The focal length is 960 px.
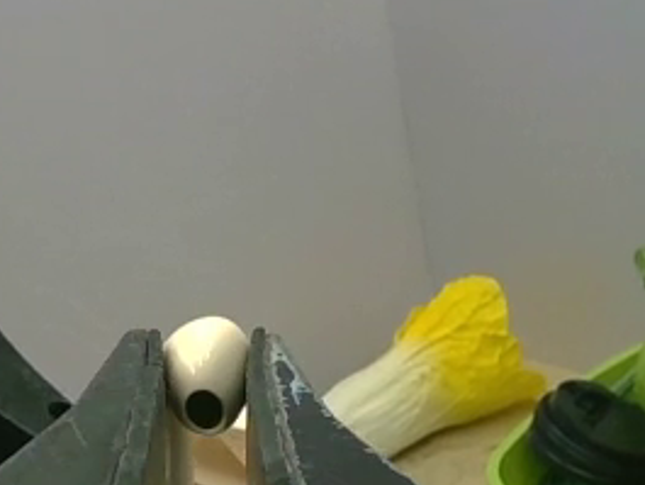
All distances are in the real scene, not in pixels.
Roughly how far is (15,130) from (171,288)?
0.201 meters

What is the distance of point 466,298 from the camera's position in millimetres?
866

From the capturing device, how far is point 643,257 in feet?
2.175

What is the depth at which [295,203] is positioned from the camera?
3.056ft

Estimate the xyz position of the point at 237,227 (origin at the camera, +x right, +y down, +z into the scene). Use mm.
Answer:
(-81, -14, 893)

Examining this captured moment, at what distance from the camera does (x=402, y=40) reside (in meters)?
0.970

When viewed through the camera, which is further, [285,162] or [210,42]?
[285,162]

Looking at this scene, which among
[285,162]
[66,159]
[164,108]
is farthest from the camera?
[285,162]

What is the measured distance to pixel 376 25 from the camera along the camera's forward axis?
3.183 feet

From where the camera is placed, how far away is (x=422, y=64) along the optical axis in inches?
37.76

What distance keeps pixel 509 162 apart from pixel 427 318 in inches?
6.72

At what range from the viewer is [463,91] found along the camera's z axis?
3.053 ft

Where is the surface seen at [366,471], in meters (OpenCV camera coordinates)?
(0.004, 0.022, 0.091)

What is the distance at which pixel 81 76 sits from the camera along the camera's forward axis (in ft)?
2.569

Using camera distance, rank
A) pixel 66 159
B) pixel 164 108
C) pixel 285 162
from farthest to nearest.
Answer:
pixel 285 162 → pixel 164 108 → pixel 66 159

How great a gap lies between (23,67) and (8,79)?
0.053 feet

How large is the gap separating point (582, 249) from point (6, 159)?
50.9 cm

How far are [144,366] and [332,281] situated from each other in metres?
0.848

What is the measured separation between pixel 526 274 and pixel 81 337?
430 millimetres

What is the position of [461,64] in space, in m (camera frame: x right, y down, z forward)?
(0.129, -0.168, 0.922)

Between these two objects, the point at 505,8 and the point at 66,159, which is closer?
the point at 66,159

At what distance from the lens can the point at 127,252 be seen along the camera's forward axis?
82.5cm
